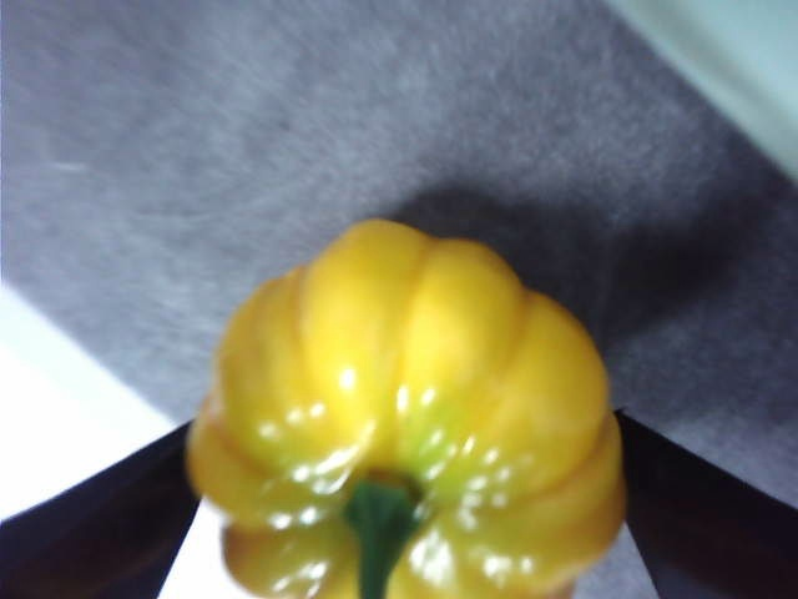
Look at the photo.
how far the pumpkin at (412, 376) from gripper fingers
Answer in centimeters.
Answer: 4.6
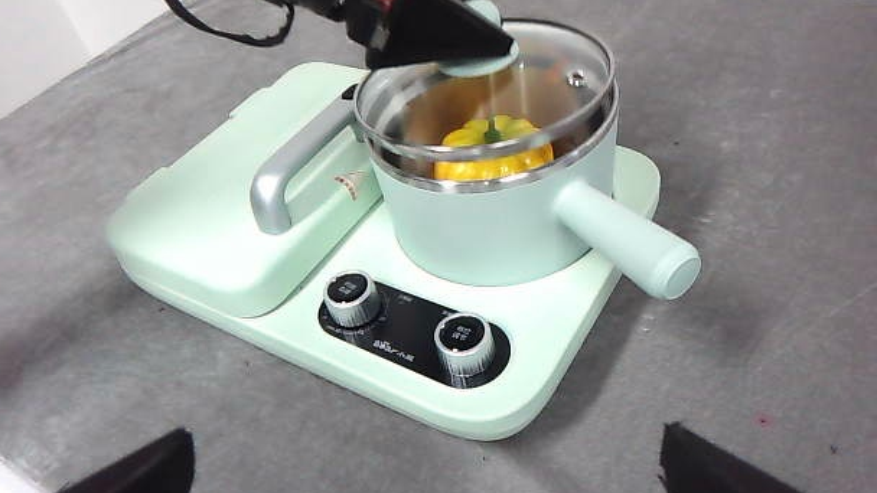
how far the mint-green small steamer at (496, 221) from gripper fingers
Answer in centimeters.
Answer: 26.4
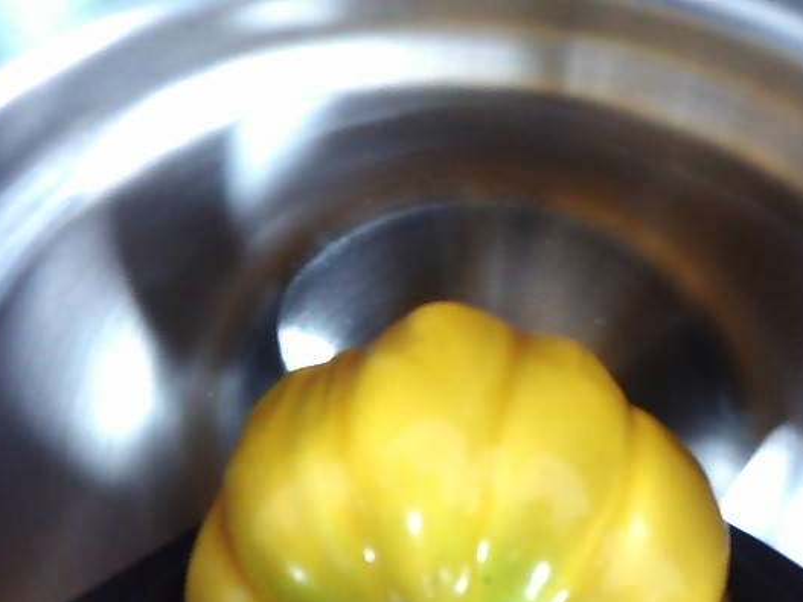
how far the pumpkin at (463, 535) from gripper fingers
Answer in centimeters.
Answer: 5.0
